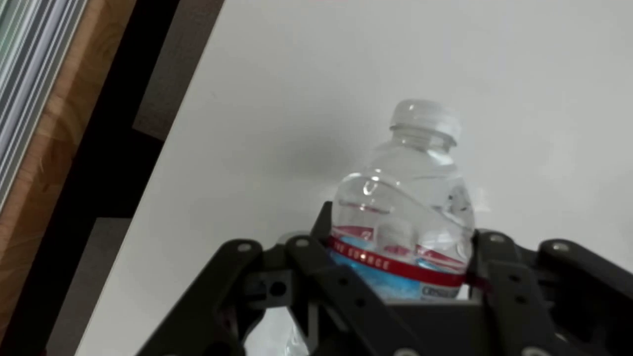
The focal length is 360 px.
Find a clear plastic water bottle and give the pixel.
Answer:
[395, 262]

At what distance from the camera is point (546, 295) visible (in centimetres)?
11.3

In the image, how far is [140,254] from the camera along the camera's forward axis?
0.213 meters

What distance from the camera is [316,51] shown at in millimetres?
212

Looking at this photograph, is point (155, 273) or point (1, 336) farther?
point (1, 336)

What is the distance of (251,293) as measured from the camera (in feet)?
0.364

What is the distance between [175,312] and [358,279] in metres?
0.047

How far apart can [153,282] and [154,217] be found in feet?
0.123

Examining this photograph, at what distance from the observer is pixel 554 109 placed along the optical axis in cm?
18.9

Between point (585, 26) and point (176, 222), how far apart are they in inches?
9.80

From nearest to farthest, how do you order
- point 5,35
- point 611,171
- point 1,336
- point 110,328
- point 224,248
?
point 224,248 → point 611,171 → point 110,328 → point 5,35 → point 1,336

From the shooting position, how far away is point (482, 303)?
10.0 centimetres

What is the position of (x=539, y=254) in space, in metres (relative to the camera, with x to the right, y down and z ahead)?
(0.075, 0.025, 0.123)

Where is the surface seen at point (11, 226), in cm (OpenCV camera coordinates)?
(-23.3, 3.5, 27.4)

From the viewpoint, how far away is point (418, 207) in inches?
5.06

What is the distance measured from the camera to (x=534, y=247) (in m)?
0.182

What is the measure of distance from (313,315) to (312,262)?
16mm

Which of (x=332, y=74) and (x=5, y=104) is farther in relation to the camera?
(x=5, y=104)
